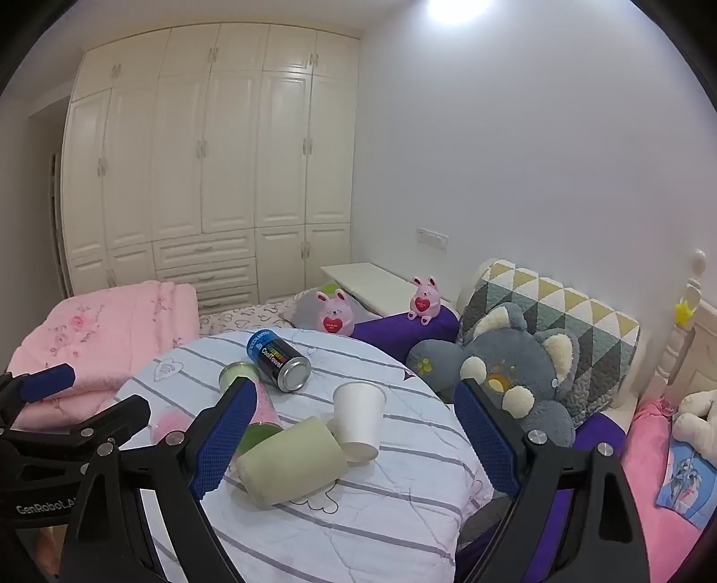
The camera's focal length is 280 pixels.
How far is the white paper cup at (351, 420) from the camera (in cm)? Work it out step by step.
Real size ≈ 5.7 cm
Edge pixels: (333, 418), (381, 425)
Size in pixels = √((381 - 333)² + (425 - 418)²) = 49 px
Distance = focal length · real size / size in pixels = 280 · 5.7 / 49 = 32.6 cm
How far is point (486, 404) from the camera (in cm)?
8.8
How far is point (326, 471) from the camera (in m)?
0.241
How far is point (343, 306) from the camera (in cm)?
80.6
